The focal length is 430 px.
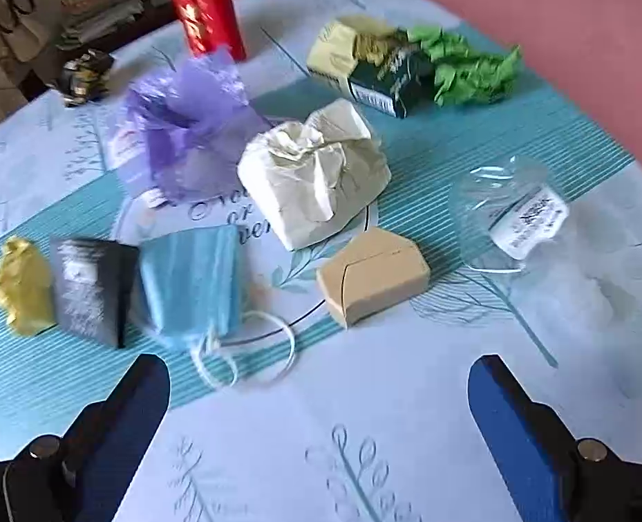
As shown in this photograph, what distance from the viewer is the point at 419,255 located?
24.5 cm

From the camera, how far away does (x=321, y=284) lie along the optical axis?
0.811 feet

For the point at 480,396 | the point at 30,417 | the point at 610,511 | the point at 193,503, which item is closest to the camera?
the point at 610,511

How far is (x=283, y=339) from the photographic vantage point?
0.257 meters

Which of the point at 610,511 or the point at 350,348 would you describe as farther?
the point at 350,348

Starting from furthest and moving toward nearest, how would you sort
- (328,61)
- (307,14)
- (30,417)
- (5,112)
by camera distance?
1. (5,112)
2. (307,14)
3. (328,61)
4. (30,417)

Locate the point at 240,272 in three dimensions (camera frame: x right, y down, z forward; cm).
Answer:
(-5.3, 0.7, 27.6)

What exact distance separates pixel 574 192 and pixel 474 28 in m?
0.230

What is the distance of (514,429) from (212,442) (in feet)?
0.631

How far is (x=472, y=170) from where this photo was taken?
0.298 m

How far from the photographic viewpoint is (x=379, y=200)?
0.297 m

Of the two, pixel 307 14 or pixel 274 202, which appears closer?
pixel 274 202

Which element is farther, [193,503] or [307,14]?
[307,14]

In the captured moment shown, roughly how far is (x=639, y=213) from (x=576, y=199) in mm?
58

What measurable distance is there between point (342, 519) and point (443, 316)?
5.23 inches

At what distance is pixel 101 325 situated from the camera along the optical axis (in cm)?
25.6

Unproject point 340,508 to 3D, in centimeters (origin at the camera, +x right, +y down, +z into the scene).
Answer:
(1.1, 13.5, 20.4)

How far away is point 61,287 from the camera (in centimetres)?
26.1

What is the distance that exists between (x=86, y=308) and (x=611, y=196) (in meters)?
0.393

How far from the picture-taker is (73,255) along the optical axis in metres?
0.255

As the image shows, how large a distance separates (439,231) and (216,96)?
0.609 ft

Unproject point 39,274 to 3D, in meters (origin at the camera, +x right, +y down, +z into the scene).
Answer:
(-0.205, 0.011, 0.263)

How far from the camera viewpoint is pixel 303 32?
16.44 inches
